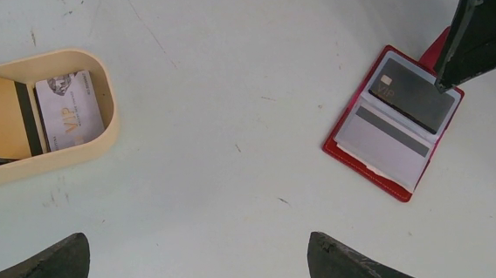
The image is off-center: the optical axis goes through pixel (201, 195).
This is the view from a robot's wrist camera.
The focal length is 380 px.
Compute the offset of the dark credit card from the fingertips (where they meet when closed) in the camera frame, x right, y down, z forward, in m. (0.219, -0.133, 0.254)
